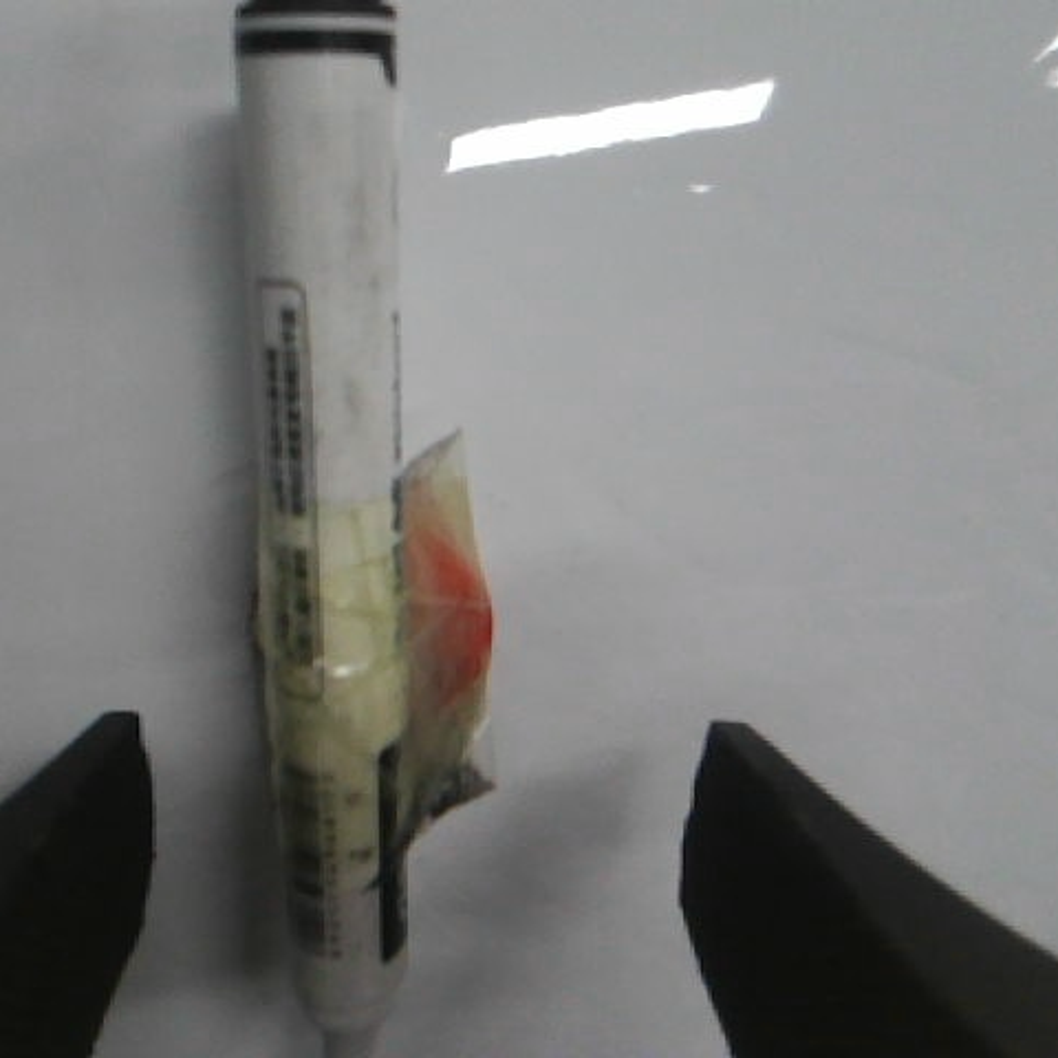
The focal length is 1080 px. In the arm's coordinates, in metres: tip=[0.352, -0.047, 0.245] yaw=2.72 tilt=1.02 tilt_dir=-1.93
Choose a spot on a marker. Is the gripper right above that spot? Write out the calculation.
Marker: at (316, 60)
Going straight down, the gripper lands at: (425, 840)
Gap right in the image ≈ -0.007 m
Gap up in the image ≈ 0.043 m
Image right, in the arm's axes = (cos(yaw), sin(yaw)) = (cos(2.72), sin(2.72)) = (-0.912, 0.409)
Image up, in the arm's axes = (-sin(yaw), cos(yaw)) = (-0.409, -0.912)
Move = gap right × image right + gap up × image up = -0.007 × (-0.912, 0.409) + 0.043 × (-0.409, -0.912) = (-0.011, -0.042) m
Goal = tip + move = (0.352, -0.047) + (-0.011, -0.042) = (0.341, -0.089) m
Length of the move = √((-0.011)² + (-0.042)²) = 0.043 m
Lined up (within 0.02 m)? 0.043 ≥ 0.02, so no
